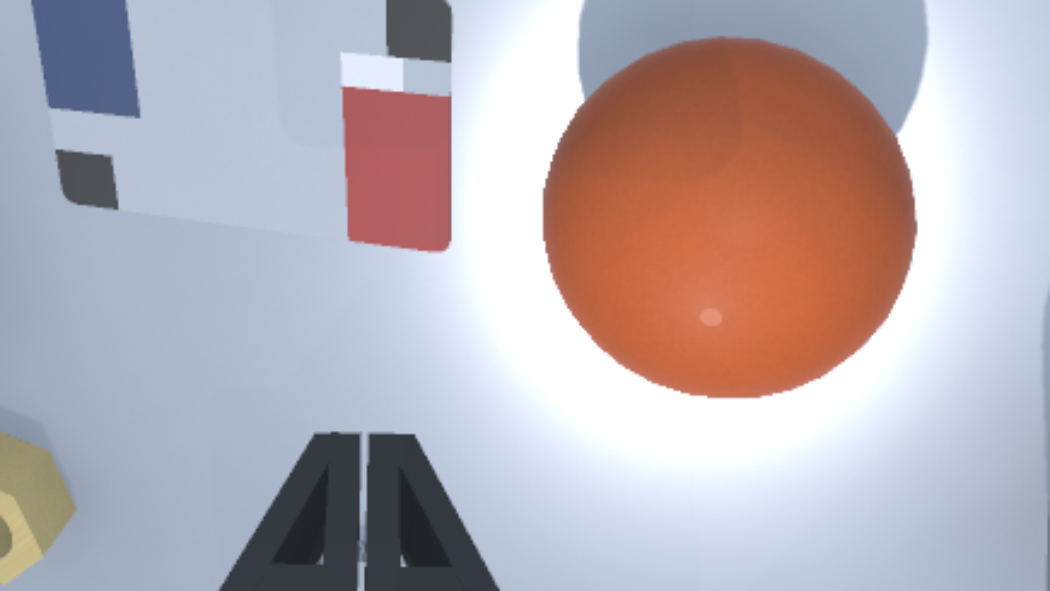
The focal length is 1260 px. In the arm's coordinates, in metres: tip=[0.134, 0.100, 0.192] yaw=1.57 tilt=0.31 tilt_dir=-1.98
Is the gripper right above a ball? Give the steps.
Ball: pixel (730, 218)
Spot straight below the gripper: (549, 54)
Error right in the image ≈ 0.034 m
Error up in the image ≈ 0.003 m
Image right, in the arm's axes = (cos(yaw), sin(yaw)) = (cos(1.57), sin(1.57)) = (0.001, 1.000)
Image up, in the arm's axes = (-sin(yaw), cos(yaw)) = (-1.000, 0.001)
Move = error right * image right + error up * image up = 0.034 * (0.001, 1.000) + 0.003 * (-1.000, 0.001) = (-0.003, 0.034) m
Target = tip + move = (0.134, 0.100) + (-0.003, 0.034) = (0.131, 0.134) m
Length of the move = sqrt((-0.003)^2 + 0.034^2) = 0.034 m
Lined up (within 0.02 m)? 0.034 >= 0.02, so no
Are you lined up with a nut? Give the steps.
Nut: pixel (3, 486)
Spot straight below the gripper: (549, 54)
Error right in the image ≈ -0.117 m
Error up in the image ≈ -0.123 m
Image right, in the arm's axes = (cos(yaw), sin(yaw)) = (cos(1.57), sin(1.57)) = (0.001, 1.000)
Image up, in the arm's axes = (-sin(yaw), cos(yaw)) = (-1.000, 0.001)
Move = error right * image right + error up * image up = -0.117 * (0.001, 1.000) + (-0.123) * (-1.000, 0.001) = (0.123, -0.117) m
Target = tip + move = (0.134, 0.100) + (0.123, -0.117) = (0.257, -0.017) m
Length of the move = sqrt(0.123^2 + (-0.117)^2) = 0.170 m
Lined up (within 0.02 m)? 0.170 >= 0.02, so no
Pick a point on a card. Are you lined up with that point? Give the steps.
Card: pixel (249, 102)
Spot straight below the gripper: (549, 54)
Error right in the image ≈ -0.057 m
Error up in the image ≈ -0.019 m
Image right, in the arm's axes = (cos(yaw), sin(yaw)) = (cos(1.57), sin(1.57)) = (0.001, 1.000)
Image up, in the arm's axes = (-sin(yaw), cos(yaw)) = (-1.000, 0.001)
Move = error right * image right + error up * image up = -0.057 * (0.001, 1.000) + (-0.019) * (-1.000, 0.001) = (0.019, -0.057) m
Target = tip + move = (0.134, 0.100) + (0.019, -0.057) = (0.153, 0.043) m
Length of the move = sqrt(0.019^2 + (-0.057)^2) = 0.060 m
Lined up (within 0.02 m)? 0.060 >= 0.02, so no
